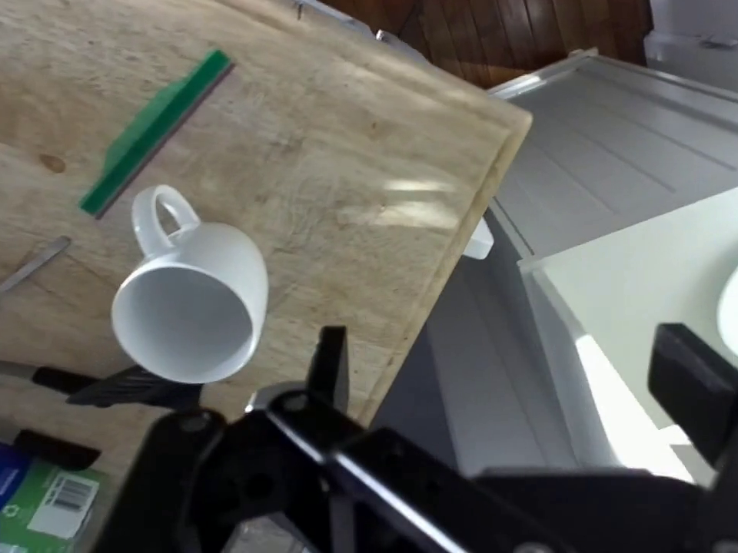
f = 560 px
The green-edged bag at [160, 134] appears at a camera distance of 42.7 centimeters.
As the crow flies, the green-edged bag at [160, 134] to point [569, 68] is 103.2 centimeters.
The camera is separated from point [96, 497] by 56.8 centimeters.
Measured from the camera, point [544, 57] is 129.6 centimeters away.
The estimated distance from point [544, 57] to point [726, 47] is 38.4 centimeters.
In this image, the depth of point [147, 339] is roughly 39.9 centimeters.
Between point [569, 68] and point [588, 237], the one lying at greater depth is point [569, 68].
